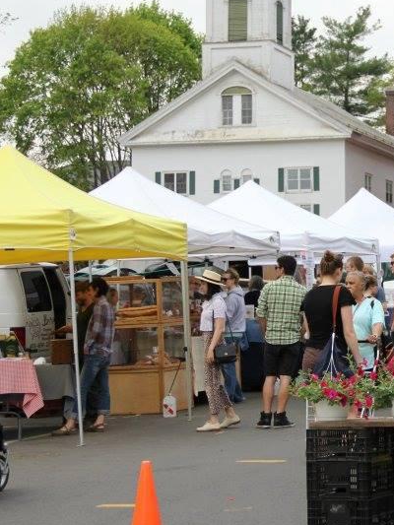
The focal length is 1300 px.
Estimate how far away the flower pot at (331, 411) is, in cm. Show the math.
Edges: (314, 412), (348, 412)
Physical size ~ 23.2 cm
Size in the image = 348 - 314 = 34 px
Distance = focal length * physical size / size in the image = 1300 * 23.2 / 34 = 887.1 cm
